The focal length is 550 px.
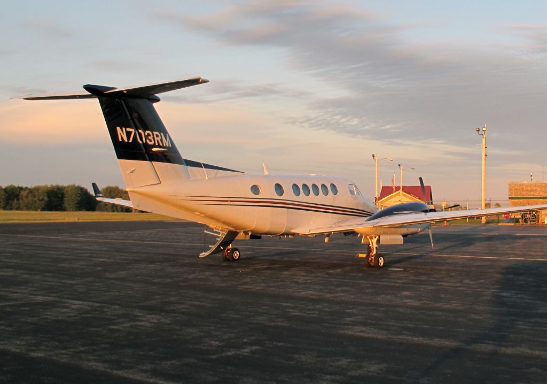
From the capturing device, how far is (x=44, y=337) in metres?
8.80

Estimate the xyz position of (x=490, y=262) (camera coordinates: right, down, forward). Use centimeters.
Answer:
(816, 267, 2075)

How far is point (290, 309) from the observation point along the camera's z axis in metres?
11.4

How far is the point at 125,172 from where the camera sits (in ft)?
52.7

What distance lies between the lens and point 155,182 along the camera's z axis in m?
16.6

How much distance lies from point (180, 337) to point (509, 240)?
2765 cm

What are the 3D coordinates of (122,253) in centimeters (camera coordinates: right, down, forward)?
(-641, 261, 2330)

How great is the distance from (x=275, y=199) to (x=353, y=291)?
19.1 feet

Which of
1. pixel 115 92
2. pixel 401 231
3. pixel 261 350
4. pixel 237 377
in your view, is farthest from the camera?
pixel 401 231

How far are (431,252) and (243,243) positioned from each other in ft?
32.8

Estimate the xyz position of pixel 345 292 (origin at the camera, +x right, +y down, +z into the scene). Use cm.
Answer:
(180, 251, 1380)

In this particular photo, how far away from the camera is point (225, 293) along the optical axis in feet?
43.9

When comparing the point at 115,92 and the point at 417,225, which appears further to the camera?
the point at 417,225

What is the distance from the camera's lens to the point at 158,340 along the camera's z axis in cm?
869

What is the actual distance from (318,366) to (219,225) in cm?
1159

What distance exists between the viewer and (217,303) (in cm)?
1206

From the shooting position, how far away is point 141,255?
894 inches

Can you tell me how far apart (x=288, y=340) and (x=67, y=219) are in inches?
2460

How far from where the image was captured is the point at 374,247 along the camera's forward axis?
63.2 feet

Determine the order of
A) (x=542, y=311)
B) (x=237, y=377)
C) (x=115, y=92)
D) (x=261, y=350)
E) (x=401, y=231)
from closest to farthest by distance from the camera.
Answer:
(x=237, y=377) → (x=261, y=350) → (x=542, y=311) → (x=115, y=92) → (x=401, y=231)

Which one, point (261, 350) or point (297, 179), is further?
point (297, 179)

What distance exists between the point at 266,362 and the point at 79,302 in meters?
6.20

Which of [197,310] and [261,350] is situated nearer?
[261,350]
